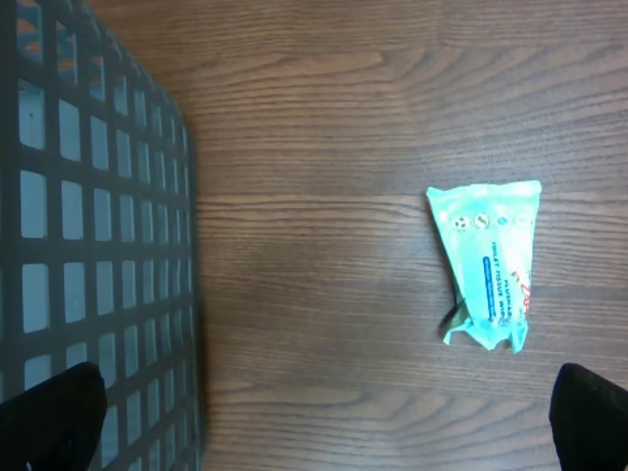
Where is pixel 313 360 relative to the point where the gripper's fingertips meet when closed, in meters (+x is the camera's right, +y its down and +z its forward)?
(-0.001, 0.072, 0.265)

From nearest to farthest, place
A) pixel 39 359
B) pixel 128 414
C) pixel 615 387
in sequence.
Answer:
1. pixel 615 387
2. pixel 39 359
3. pixel 128 414

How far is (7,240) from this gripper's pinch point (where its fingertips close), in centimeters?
12.9

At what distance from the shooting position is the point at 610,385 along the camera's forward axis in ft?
0.260

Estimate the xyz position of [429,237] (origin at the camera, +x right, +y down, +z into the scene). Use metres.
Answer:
(0.095, 0.002, 0.346)

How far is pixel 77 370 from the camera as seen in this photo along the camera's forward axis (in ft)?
0.277

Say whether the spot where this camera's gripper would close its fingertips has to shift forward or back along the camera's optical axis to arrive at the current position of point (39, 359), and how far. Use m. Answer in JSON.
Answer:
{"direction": "forward", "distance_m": 0.070}

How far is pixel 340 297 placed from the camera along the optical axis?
35.7cm

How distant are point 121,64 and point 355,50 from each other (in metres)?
0.196

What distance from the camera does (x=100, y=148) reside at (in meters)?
0.220

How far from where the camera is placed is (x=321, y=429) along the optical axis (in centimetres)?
35.7

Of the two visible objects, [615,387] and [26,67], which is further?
[26,67]

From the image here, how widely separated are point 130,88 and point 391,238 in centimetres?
21.9

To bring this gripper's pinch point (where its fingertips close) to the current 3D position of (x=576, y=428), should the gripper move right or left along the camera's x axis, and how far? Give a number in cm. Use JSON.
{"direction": "right", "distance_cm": 5.2}

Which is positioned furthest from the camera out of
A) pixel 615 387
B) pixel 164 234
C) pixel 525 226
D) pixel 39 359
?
pixel 525 226

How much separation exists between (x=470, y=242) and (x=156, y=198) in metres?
0.227

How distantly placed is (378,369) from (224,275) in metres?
0.155

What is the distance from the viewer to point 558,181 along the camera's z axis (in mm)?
331

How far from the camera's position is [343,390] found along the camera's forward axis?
0.355 metres

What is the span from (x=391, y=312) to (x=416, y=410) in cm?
8.2

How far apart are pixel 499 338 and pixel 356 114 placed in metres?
0.212

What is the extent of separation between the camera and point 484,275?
311 mm

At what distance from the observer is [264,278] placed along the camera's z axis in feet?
1.211

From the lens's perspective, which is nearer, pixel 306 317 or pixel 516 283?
pixel 516 283

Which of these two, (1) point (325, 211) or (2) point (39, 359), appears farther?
(1) point (325, 211)

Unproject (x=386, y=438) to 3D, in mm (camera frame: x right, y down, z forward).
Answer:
(60, 168, 348)

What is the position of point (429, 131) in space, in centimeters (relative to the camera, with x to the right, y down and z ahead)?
(9.6, -8.6, 34.9)
